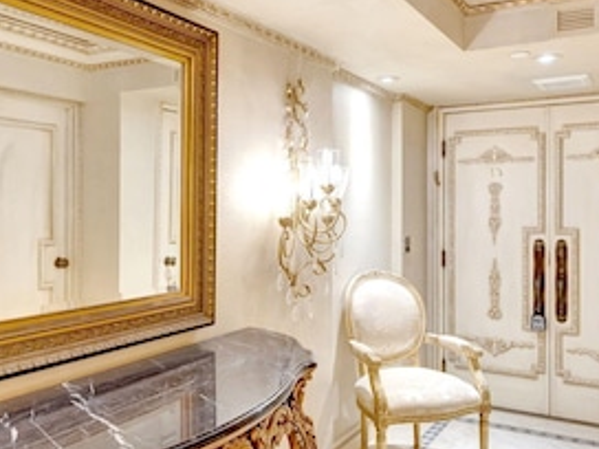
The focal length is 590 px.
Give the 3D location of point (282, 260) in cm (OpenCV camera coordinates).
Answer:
(-7, 16, 267)

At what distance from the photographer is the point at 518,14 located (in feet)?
9.09

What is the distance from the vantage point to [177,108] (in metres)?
2.08

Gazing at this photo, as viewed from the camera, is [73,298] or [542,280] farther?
[542,280]

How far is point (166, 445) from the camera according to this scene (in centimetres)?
129

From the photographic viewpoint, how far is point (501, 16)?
281 centimetres

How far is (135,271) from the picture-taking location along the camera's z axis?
1942mm

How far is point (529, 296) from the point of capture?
4116 mm

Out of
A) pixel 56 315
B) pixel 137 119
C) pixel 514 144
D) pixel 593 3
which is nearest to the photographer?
pixel 56 315

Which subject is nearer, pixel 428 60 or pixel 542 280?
pixel 428 60

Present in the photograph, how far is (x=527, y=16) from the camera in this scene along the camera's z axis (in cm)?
275

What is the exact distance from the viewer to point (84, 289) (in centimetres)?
176

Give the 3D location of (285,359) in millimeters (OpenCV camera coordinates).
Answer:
(-47, 449, 1982)

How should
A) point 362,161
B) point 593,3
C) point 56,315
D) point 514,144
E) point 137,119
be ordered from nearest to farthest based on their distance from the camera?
point 56,315 → point 137,119 → point 593,3 → point 362,161 → point 514,144

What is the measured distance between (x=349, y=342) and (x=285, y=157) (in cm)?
112

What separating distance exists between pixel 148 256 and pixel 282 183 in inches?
33.5

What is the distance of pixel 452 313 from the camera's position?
4369mm

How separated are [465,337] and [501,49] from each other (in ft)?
7.33

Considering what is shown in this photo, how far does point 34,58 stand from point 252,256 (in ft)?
3.83

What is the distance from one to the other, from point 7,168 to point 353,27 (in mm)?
1521

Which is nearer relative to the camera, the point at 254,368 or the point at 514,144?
the point at 254,368

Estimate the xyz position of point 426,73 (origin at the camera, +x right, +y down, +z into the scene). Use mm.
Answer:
(714, -853, 3330)

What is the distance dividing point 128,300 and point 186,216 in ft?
1.24
